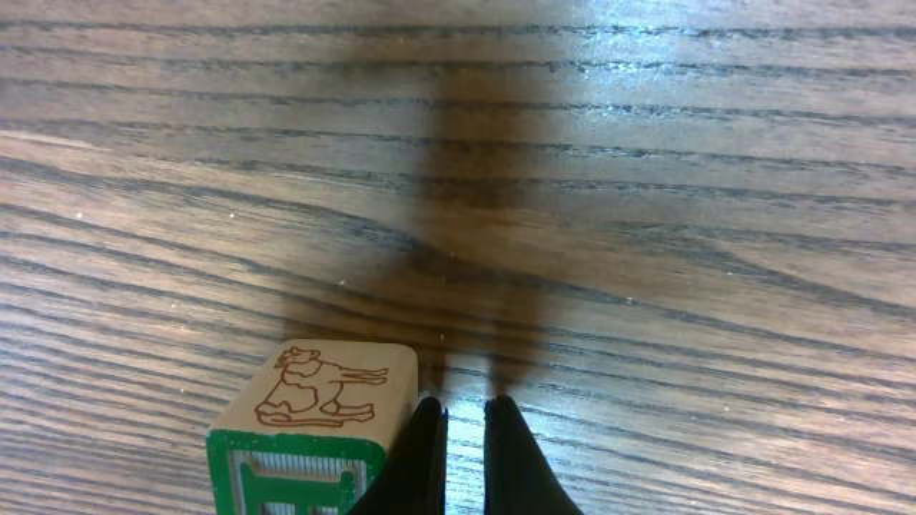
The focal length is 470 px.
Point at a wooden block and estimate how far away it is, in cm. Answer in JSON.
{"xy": [301, 437], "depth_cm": 7.4}
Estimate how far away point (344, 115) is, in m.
0.086
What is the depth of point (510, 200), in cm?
8.9
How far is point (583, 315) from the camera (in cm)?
9.4
